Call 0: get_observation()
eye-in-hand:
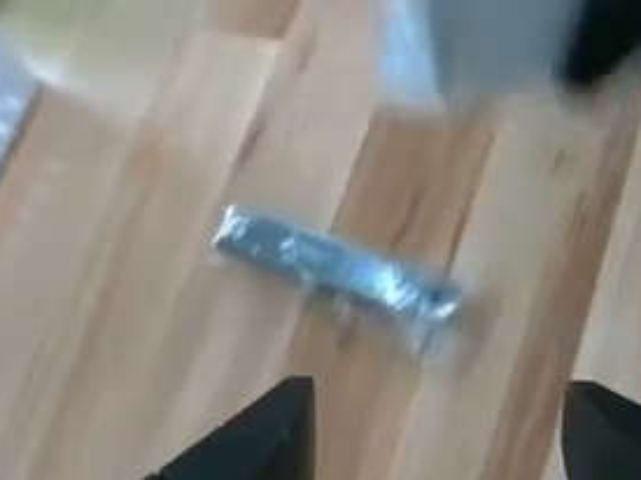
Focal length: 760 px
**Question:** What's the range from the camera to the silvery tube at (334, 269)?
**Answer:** 23.6 centimetres.

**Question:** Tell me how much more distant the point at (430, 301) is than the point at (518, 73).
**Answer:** 6.6 centimetres.

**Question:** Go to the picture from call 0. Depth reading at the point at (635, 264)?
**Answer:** 22.2 centimetres.

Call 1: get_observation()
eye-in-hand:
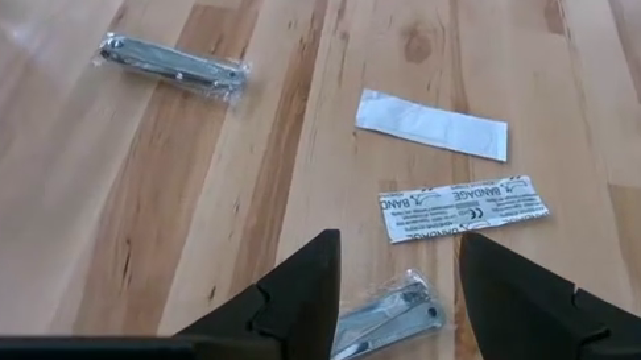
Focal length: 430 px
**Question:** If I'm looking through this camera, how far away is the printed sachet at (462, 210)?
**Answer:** 22.2 centimetres.

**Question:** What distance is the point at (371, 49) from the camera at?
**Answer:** 28.2 centimetres.

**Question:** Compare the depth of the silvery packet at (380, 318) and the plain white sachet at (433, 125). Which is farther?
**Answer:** The plain white sachet.

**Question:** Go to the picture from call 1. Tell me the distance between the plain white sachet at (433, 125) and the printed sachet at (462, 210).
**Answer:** 5.7 centimetres.

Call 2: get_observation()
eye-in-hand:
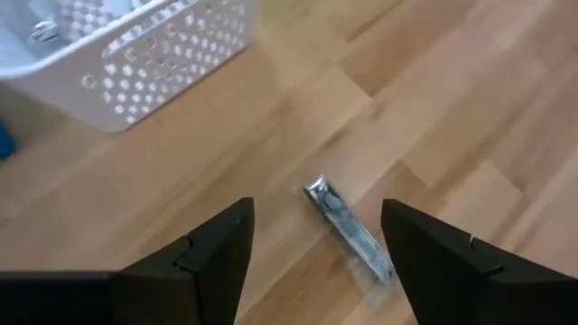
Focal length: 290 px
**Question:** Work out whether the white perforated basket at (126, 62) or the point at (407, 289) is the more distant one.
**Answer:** The white perforated basket at (126, 62).

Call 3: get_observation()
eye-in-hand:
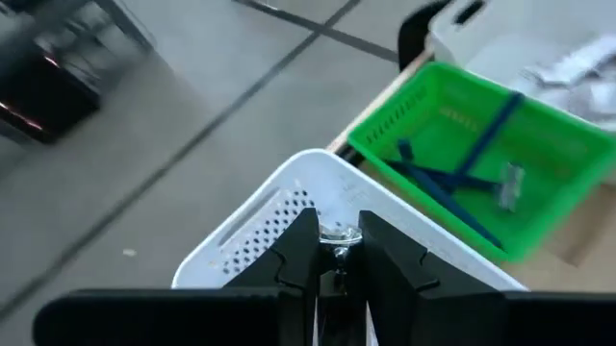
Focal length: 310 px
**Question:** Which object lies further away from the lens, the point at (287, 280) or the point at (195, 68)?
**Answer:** The point at (195, 68).

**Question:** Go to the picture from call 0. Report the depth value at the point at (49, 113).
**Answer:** 30.8 centimetres.

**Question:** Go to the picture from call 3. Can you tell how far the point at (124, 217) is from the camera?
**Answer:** 163.8 centimetres.

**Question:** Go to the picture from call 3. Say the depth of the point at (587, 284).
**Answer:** 21.0 centimetres.

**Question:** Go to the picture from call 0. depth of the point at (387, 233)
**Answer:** 24.8 centimetres.

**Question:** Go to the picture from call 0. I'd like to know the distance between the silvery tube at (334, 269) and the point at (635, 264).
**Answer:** 9.2 centimetres.

